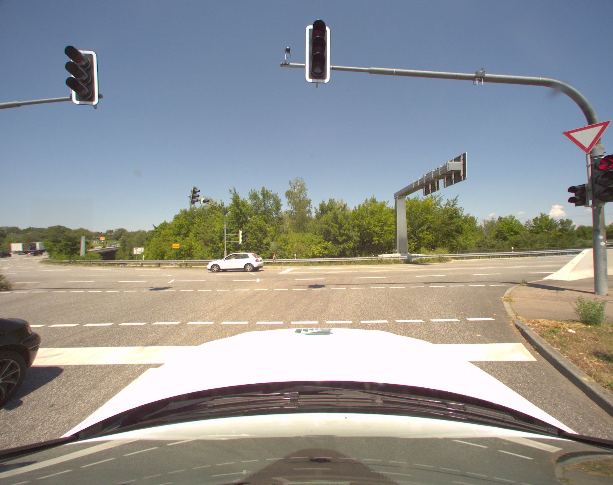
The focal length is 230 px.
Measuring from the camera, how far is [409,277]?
10549 millimetres

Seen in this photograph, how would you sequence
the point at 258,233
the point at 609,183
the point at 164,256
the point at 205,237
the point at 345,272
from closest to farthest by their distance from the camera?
1. the point at 609,183
2. the point at 345,272
3. the point at 258,233
4. the point at 205,237
5. the point at 164,256

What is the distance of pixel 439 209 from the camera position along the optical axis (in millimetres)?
29693

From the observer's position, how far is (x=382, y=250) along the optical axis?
1175 inches

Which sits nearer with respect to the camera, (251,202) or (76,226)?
(251,202)

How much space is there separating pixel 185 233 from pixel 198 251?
6139mm

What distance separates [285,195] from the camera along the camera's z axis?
40.4 meters

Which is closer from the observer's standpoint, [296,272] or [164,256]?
[296,272]

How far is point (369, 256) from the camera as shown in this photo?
79.5 ft

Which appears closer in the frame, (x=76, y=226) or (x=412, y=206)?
(x=412, y=206)

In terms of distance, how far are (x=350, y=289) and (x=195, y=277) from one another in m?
10.1

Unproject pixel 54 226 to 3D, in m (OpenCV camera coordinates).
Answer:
(-37.57, -2.20, 33.66)

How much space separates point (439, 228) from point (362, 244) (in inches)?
436

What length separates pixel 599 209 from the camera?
602cm

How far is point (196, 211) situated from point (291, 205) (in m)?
19.0

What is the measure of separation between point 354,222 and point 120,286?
2218cm

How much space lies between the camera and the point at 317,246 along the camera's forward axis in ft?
89.8

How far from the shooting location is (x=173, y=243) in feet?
129

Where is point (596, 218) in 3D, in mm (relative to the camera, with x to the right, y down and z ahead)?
(7497, -595, 6014)

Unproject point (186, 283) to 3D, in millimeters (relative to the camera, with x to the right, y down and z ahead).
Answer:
(-5843, 1943, 10780)

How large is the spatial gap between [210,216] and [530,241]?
305ft

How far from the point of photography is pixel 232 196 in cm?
3338

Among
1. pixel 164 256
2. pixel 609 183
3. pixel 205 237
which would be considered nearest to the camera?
pixel 609 183
